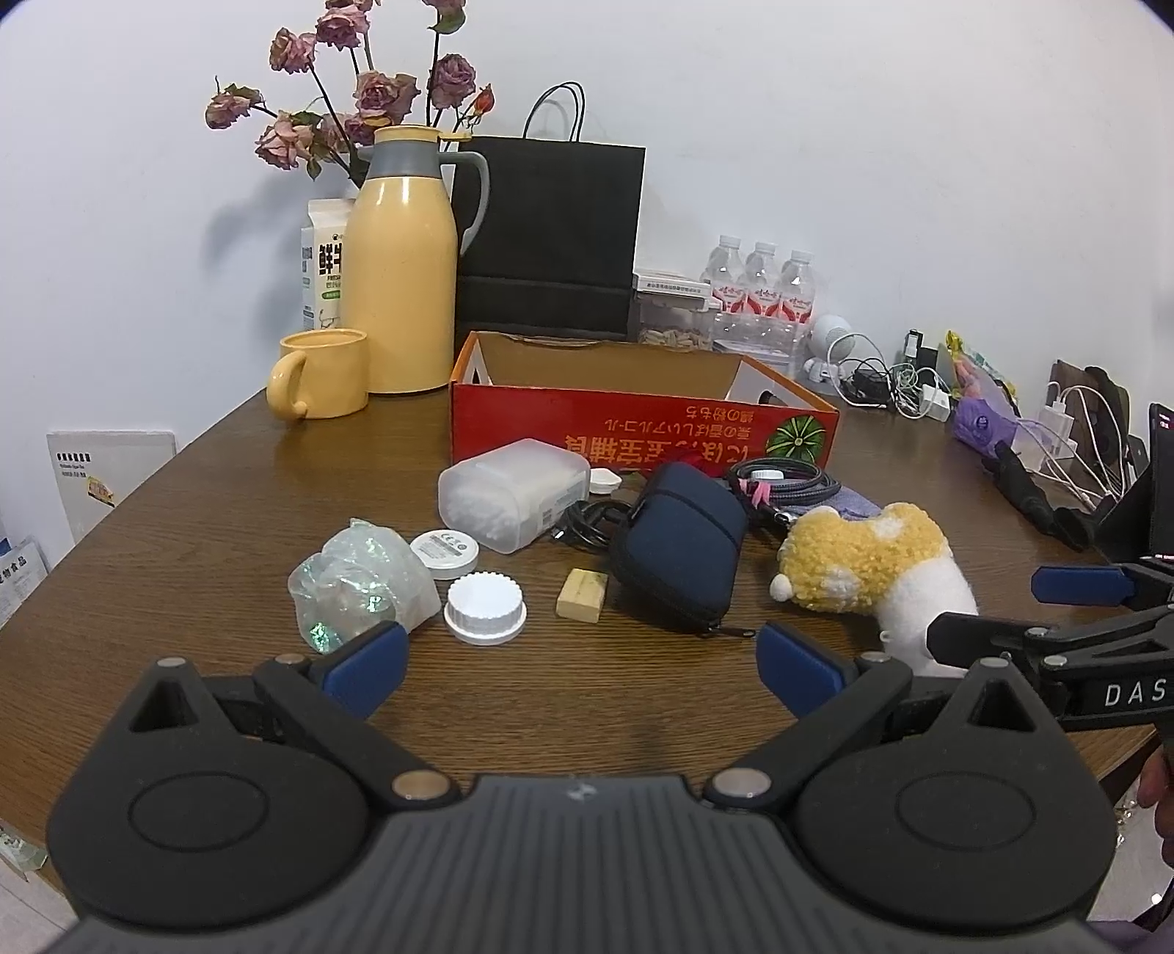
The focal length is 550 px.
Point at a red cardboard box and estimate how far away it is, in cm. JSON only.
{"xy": [621, 405], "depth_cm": 41.6}
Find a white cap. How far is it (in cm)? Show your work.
Position in the image: (486, 610)
Edge pixels: (445, 609), (525, 609)
Size in the image = 525 - 445 = 80 px
True size ~ 3.9 cm
Depth = focal length * true size / size in the image = 550 * 3.9 / 80 = 26.8 cm
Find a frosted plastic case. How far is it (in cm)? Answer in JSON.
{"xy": [507, 494], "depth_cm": 31.6}
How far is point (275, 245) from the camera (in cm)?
73.0
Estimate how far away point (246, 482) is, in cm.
37.7
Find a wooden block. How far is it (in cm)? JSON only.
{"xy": [580, 601], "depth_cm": 27.4}
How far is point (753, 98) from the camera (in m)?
0.69
